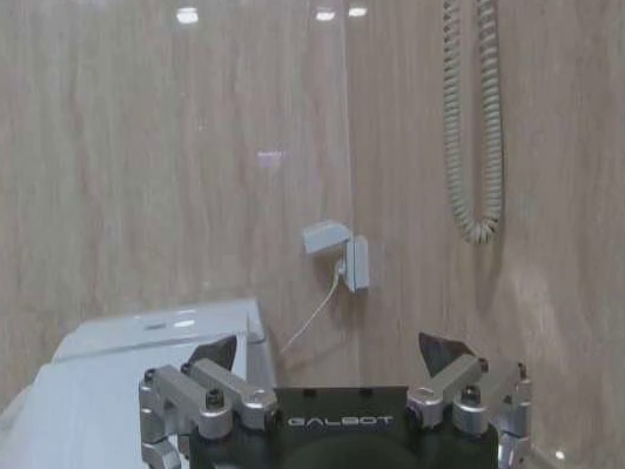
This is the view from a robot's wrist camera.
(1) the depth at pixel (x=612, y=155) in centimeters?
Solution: 24.3 centimetres
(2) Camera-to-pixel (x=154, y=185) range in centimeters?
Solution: 93.1 centimetres
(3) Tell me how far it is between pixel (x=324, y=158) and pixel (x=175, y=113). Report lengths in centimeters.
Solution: 38.0 centimetres
